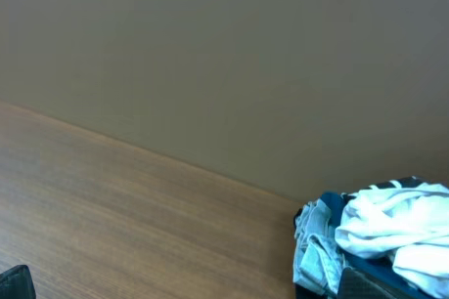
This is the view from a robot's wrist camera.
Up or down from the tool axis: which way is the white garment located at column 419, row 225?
down
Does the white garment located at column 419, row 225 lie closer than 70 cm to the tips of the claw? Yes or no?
yes
